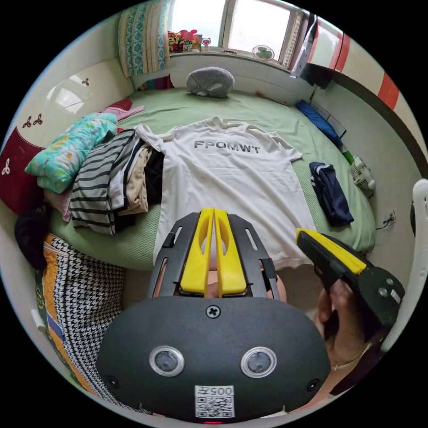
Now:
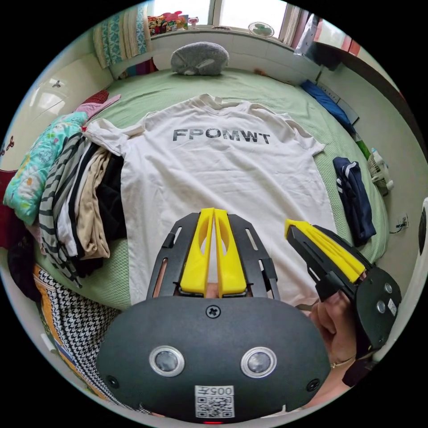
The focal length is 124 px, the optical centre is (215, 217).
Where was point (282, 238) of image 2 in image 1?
[265, 209]
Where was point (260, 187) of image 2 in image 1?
[250, 179]
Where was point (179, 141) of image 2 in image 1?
[198, 148]
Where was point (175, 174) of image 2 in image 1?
[198, 167]
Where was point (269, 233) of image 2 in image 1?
[256, 205]
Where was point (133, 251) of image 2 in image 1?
[165, 211]
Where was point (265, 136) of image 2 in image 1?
[256, 148]
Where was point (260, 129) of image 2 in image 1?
[253, 144]
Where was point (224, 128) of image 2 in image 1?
[228, 142]
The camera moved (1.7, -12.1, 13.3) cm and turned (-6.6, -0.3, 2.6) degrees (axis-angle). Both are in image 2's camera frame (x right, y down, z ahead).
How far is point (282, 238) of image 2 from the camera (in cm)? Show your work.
In image 1: (265, 209)
Lens distortion: too large to triangulate
Depth ≈ 24.0 cm
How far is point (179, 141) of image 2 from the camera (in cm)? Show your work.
In image 1: (198, 148)
Lens distortion: too large to triangulate
Depth ≈ 28.0 cm
